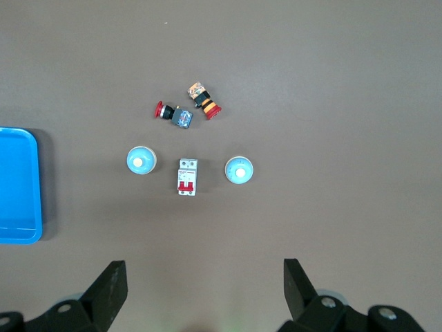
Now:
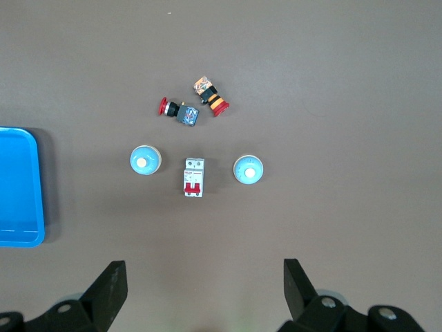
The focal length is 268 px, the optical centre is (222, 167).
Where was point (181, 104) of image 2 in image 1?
[176, 107]
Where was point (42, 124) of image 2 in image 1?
[42, 125]
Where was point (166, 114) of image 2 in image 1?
[162, 117]
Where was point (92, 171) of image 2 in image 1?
[90, 171]
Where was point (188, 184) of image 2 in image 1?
[181, 182]
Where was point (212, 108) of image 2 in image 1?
[205, 111]
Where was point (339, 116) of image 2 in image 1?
[324, 120]
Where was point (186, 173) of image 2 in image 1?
[180, 172]
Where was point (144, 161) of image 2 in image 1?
[140, 161]
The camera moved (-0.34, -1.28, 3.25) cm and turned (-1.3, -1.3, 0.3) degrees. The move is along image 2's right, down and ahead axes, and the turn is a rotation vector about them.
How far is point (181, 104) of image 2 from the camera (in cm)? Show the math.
In image 1: (176, 107)
Lens distortion: small
Without the rotation = (176, 107) rotated by (1.3, 1.3, -0.3) degrees = (182, 101)
Disparity in y = 101 - 104 = -3 px, too small to triangulate
Depth ~ 53.3 cm
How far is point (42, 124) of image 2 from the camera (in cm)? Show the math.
In image 1: (42, 125)
Lens distortion: small
Without the rotation = (42, 125) rotated by (1.3, 1.3, -0.3) degrees = (50, 120)
Disparity in x = 50 - 42 = 8 px, too small to triangulate
Depth ~ 56.4 cm
